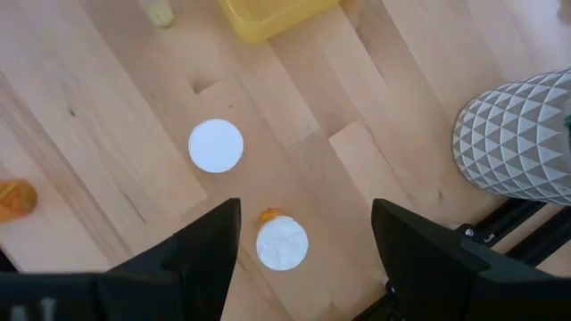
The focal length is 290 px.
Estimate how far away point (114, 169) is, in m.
0.285
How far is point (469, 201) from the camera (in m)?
0.346
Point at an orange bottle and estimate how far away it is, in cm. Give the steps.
Location: (16, 198)
Opposite edges: (18, 178), (18, 218)
Span in the image = 218 - 178 = 40 px
True span ≈ 3.7 cm
Depth = focal length * true span / span in the image = 290 * 3.7 / 40 = 26.8 cm
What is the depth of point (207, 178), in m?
0.299
